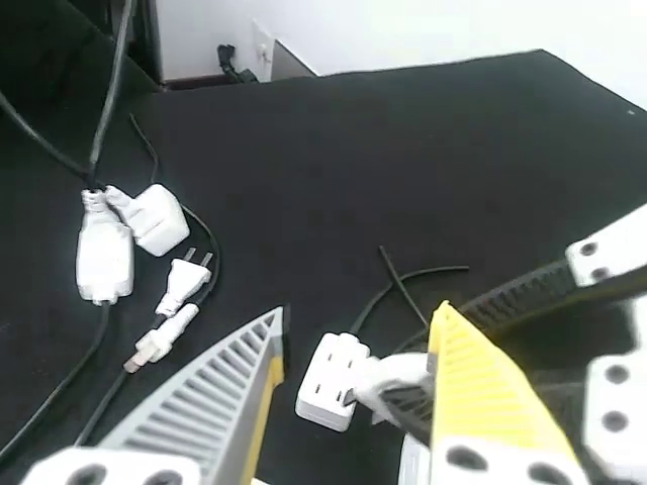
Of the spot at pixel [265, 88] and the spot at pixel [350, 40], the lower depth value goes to the spot at pixel [265, 88].
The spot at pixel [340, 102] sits 47 centimeters from the camera.
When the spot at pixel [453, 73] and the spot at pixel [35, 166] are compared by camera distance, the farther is the spot at pixel [453, 73].
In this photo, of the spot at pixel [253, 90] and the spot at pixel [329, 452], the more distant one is the spot at pixel [253, 90].
